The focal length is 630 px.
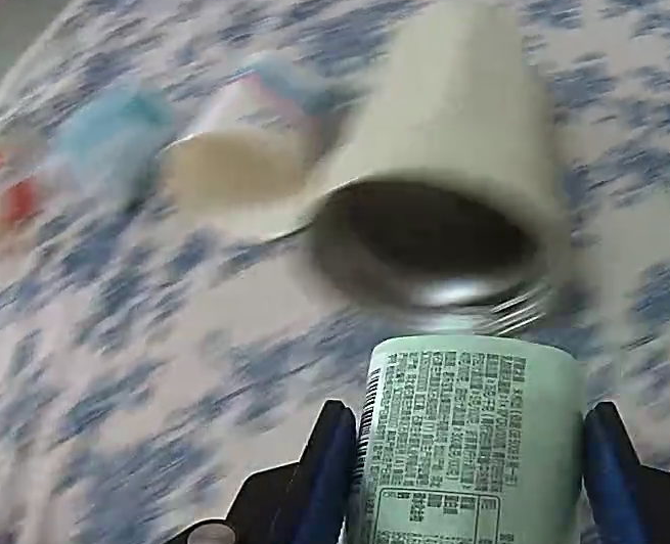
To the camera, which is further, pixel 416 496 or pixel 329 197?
pixel 329 197

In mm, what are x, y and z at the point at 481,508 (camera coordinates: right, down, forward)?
(23, 40, 99)

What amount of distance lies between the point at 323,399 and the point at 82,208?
9.47 inches

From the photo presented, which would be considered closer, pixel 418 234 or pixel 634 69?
pixel 418 234

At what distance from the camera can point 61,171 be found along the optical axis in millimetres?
350

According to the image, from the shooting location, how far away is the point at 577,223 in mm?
253

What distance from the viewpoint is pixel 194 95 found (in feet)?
1.386

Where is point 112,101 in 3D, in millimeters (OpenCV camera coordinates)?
(-140, -101, 360)

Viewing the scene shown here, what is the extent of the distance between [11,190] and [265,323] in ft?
0.767

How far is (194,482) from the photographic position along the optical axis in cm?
25.4

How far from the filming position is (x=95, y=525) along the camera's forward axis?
261 millimetres

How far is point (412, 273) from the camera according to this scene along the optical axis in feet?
0.823

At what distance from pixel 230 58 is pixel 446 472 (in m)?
0.393

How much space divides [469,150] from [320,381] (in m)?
0.120

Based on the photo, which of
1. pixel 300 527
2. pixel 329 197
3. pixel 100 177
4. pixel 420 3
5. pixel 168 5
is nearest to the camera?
pixel 300 527

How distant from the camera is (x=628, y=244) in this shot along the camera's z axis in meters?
0.238

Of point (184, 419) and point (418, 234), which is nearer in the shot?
point (418, 234)

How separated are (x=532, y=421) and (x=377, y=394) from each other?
30 mm

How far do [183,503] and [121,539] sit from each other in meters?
0.038

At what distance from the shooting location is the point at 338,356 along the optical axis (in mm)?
262

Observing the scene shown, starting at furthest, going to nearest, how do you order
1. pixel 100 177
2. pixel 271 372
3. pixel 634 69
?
pixel 100 177, pixel 634 69, pixel 271 372

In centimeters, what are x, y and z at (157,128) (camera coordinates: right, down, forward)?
(-11.2, -8.6, 37.2)

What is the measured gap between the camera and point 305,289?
289 mm
